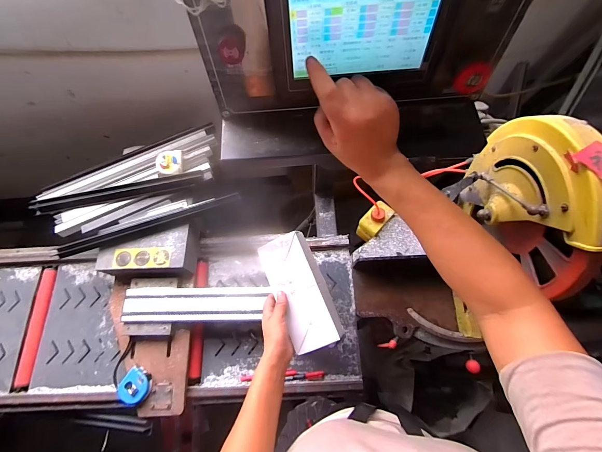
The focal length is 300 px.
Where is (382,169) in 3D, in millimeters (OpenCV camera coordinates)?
(97, -68, 357)

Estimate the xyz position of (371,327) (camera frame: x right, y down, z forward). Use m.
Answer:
(0.257, 0.368, 1.081)

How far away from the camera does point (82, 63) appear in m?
0.942

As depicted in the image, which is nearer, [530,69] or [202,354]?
[202,354]

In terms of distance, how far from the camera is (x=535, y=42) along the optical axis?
2.748 feet

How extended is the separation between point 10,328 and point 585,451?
1.160 m

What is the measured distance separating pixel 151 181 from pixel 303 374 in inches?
24.91

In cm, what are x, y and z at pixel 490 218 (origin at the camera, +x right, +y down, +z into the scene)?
(34.6, -1.4, 54.4)

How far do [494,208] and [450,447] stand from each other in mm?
394

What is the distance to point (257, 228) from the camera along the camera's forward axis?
3.728 feet

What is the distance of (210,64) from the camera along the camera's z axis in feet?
1.155

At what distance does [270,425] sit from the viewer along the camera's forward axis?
471mm

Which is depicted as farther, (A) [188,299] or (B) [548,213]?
(A) [188,299]

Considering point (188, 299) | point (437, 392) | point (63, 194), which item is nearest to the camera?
point (188, 299)

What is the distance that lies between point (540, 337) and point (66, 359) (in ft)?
3.280

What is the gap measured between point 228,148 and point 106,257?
1.828 ft

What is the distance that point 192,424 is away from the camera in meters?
1.277

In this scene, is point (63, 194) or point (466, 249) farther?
point (63, 194)

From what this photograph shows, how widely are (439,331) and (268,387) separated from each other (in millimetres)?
499

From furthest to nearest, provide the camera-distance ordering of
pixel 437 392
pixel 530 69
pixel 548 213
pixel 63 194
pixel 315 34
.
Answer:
pixel 437 392 → pixel 530 69 → pixel 63 194 → pixel 548 213 → pixel 315 34

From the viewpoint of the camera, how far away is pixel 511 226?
1.819 ft

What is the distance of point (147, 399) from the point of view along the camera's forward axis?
697 millimetres

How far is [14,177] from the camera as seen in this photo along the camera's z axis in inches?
63.27
